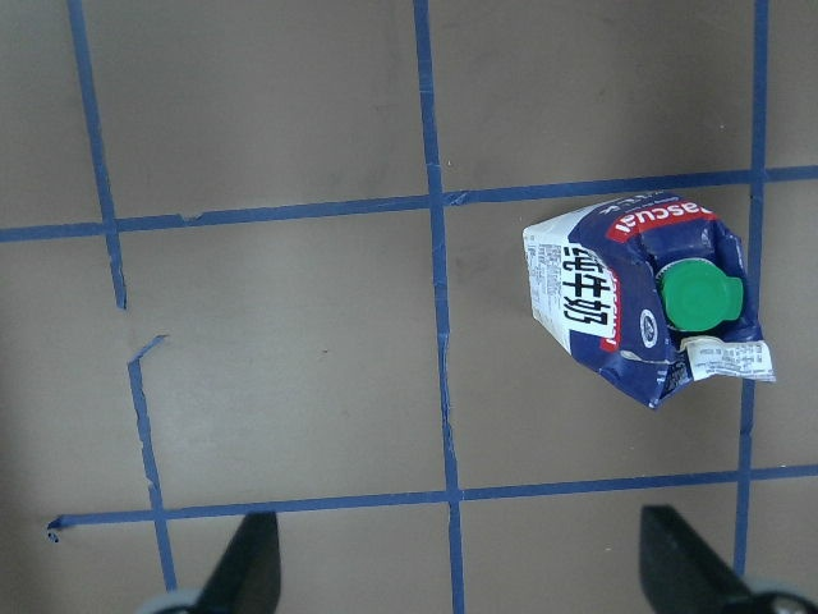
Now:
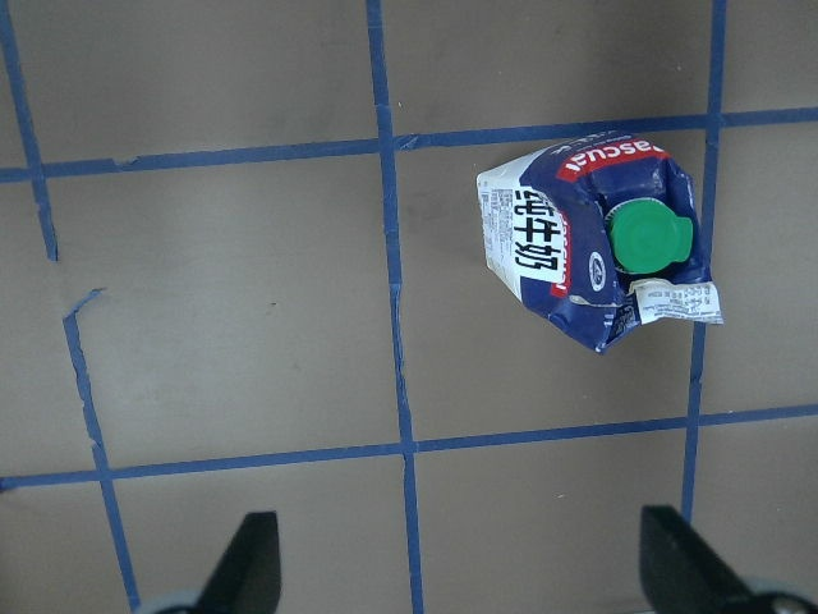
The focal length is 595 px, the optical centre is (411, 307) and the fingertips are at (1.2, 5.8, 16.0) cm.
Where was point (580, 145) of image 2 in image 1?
[629, 205]
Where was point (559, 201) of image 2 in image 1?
[609, 259]
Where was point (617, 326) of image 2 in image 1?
[670, 383]
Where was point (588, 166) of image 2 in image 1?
[638, 228]
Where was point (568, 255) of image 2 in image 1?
[618, 311]
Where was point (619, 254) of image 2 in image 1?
[670, 312]
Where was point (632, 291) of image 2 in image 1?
[683, 347]
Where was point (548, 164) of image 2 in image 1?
[598, 223]
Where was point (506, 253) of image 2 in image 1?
[554, 306]
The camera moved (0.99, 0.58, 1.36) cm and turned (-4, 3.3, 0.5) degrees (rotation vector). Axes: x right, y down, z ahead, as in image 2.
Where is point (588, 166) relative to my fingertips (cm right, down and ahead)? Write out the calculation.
In image 1: (638, 228)
Lens distortion: small
With the camera's turn undone = (638, 228) rotated by (4, -3.3, -0.5) degrees = (601, 185)
Disparity in y = 185 - 166 = 19 px
Pixels from centre = 185 - 307 = -122 px
Depth = (focal length × move down - pixels from centre × move ahead) / disparity = (595 × 0.58 - (-122) × 1.36) / 19 = (345.1 - (-165.92)) / 19 = 511.02 / 19 = 26.9 cm
Right of the camera = (x - centre x) × depth / focal length = (588 - 411) × 26.9 / 595 = 8.0 cm
Down from the camera = (y - centre y) × depth / focal length = (166 - 307) × 26.9 / 595 = -6.4 cm
Offset = (right, down, depth) - fingertips = (8.0, -6.4, 26.9) - (1.2, 5.8, 16.0) = (6.8, -12.2, 10.9) cm
Between the fingers? no
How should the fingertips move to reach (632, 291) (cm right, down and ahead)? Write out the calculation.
In image 1: (683, 347)
Lens distortion: small, but the parallax is too slight for a reliable depth
Depth ≈ 26.3 cm
Right of the camera = (x - centre x) × depth / focal length = (632 - 411) × 26.3 / 595 = 9.8 cm
Down from the camera = (y - centre y) × depth / focal length = (291 - 307) × 26.3 / 595 = -0.7 cm
Offset = (right, down, depth) - fingertips = (9.8, -0.7, 26.3) - (1.2, 5.8, 16.0) = (8.6, -6.5, 10.3) cm
Between the fingers? no
